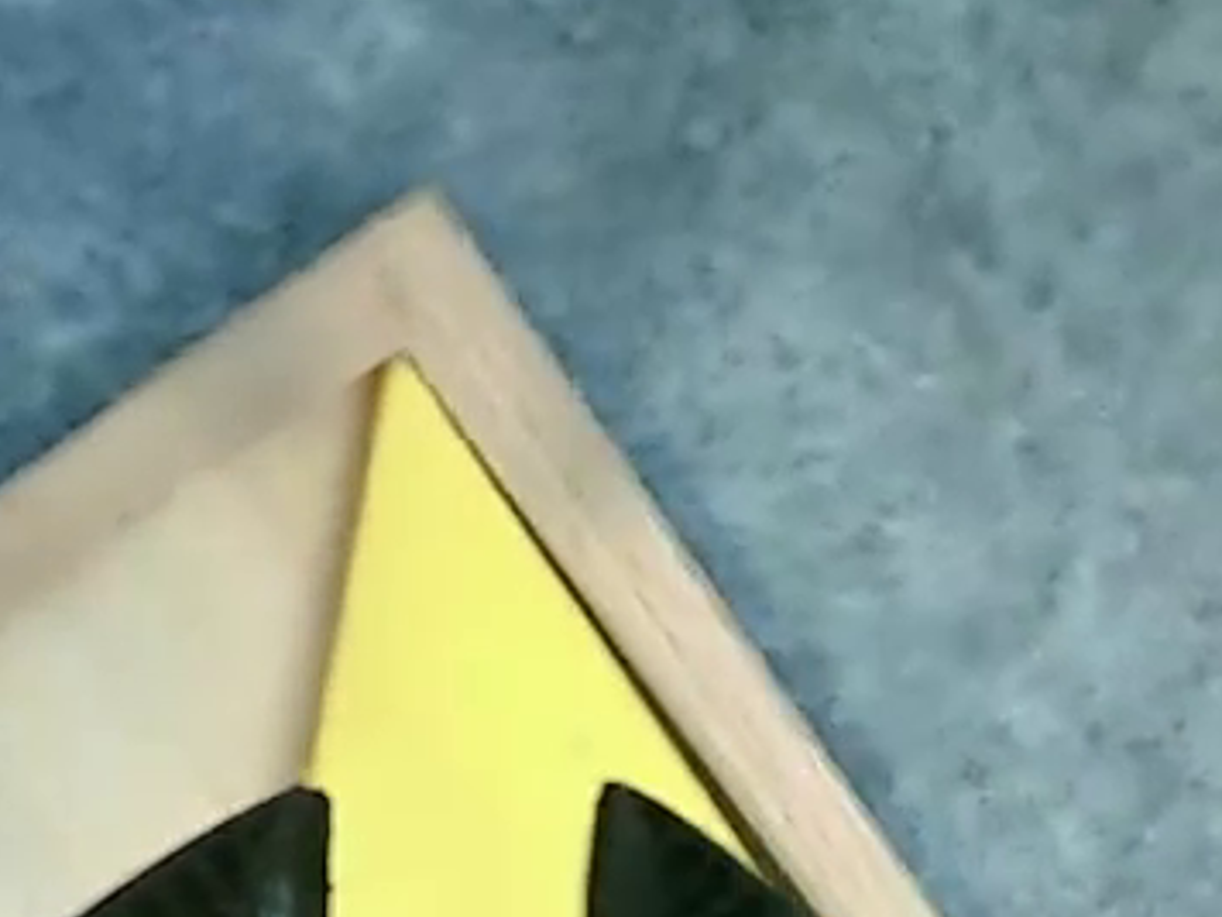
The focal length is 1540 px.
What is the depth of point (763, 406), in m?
0.149
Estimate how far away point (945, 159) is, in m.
0.141
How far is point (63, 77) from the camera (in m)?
0.138
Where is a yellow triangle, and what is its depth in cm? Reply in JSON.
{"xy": [482, 712], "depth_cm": 15.3}
